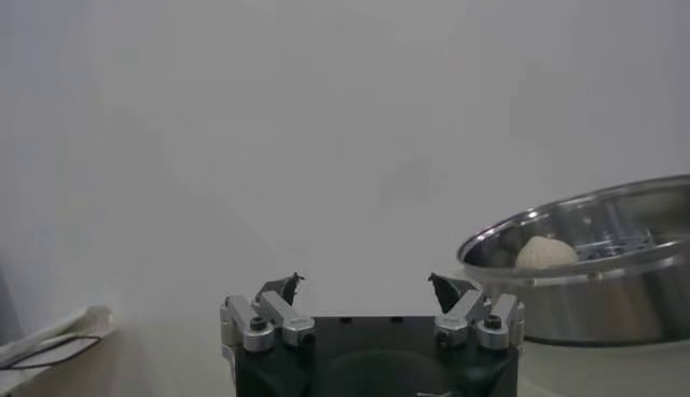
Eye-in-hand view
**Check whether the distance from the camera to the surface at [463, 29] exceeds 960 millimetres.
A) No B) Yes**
A) No

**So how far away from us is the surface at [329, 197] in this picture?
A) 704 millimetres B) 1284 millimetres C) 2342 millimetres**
A) 704 millimetres

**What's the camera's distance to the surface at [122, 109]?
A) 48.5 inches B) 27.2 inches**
B) 27.2 inches

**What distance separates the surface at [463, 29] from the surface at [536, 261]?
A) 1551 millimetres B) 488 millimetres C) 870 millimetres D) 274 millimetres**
B) 488 millimetres

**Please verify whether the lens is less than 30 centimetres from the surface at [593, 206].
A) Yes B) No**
B) No

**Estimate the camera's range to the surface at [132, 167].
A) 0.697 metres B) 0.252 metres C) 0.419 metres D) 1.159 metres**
A) 0.697 metres

